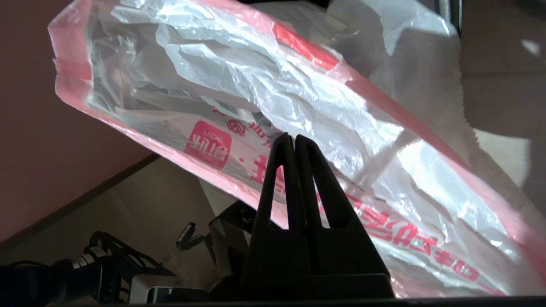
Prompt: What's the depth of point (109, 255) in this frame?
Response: about 22.8 inches

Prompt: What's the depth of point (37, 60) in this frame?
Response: about 25.0 inches

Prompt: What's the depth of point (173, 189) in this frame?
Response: about 39.8 inches

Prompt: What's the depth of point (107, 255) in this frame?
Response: about 22.8 inches

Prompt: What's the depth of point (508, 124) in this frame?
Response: about 15.6 inches

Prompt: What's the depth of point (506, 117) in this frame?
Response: about 15.5 inches

